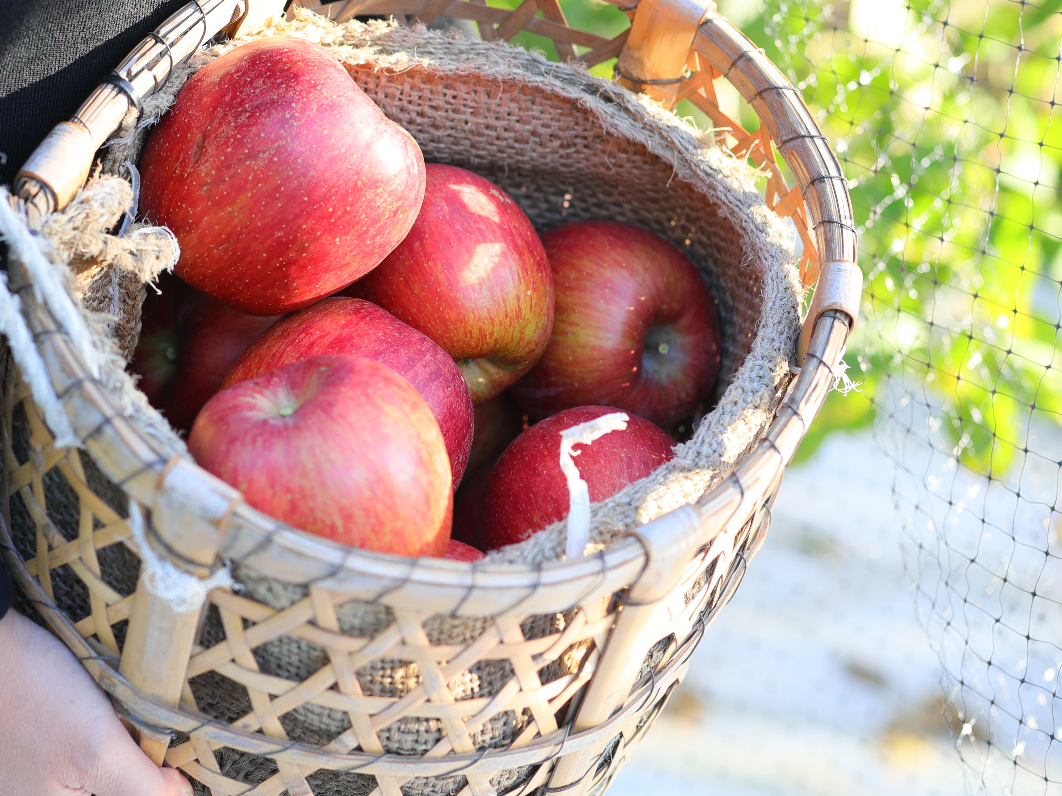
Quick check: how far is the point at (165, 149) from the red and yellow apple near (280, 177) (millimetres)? Approximately 42 mm.
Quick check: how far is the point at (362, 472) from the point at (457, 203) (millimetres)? Approximately 157 mm.
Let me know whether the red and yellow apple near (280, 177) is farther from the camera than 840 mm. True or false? False.
